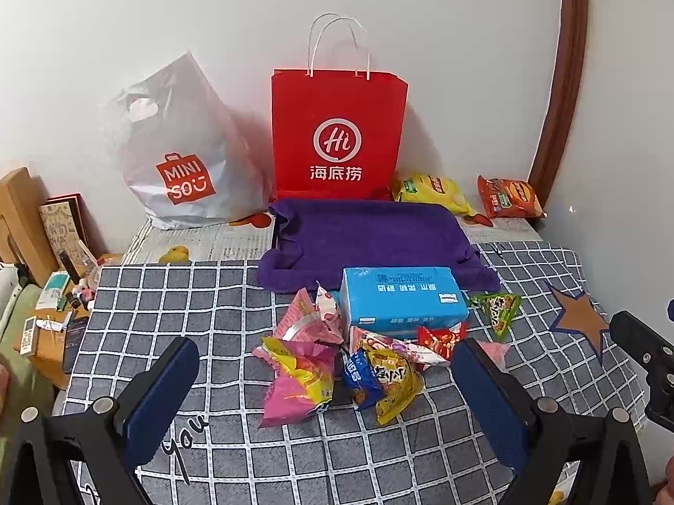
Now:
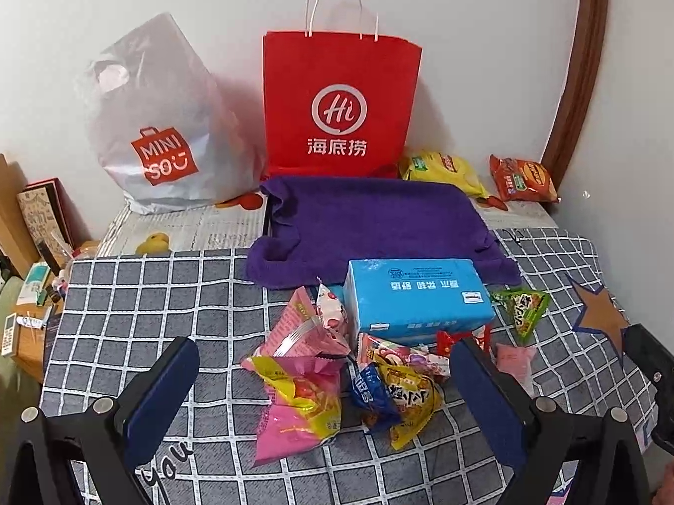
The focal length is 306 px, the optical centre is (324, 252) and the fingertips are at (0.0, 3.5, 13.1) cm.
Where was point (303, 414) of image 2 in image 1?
[302, 382]
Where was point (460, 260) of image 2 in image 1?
[439, 268]
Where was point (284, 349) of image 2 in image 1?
[288, 336]
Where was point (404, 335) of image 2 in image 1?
[389, 330]
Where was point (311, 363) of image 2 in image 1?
[310, 348]
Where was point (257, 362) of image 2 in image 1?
[267, 342]
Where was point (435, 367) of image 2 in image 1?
[414, 354]
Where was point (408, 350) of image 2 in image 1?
[391, 340]
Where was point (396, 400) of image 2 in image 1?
[380, 379]
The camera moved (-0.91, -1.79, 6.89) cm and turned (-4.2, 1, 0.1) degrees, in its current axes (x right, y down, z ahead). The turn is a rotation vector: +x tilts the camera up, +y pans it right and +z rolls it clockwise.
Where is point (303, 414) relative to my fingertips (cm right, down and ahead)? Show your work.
In image 1: (302, 382)
Lens distortion: too large to triangulate
Depth ≈ 20.1 cm
Right of the camera ≈ -1.6 cm
Down from the camera ≈ 11.8 cm
From the fingertips = (right, down, depth) − fingertips = (-1.6, 11.8, 20.1) − (0.0, 3.5, 13.1) = (-1.6, 8.3, 7.0) cm
If I closed now, would that point be between the fingertips? no
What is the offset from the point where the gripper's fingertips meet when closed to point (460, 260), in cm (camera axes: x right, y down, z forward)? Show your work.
In image 1: (439, 268)
Lens distortion: too large to triangulate
Depth ≈ 34.2 cm
Right of the camera ≈ 16.2 cm
Down from the camera ≈ 0.9 cm
From the fingertips = (right, down, depth) − fingertips = (16.2, 0.9, 34.2) − (0.0, 3.5, 13.1) = (16.2, -2.6, 21.1) cm
If I closed now, would that point be between the fingertips? no
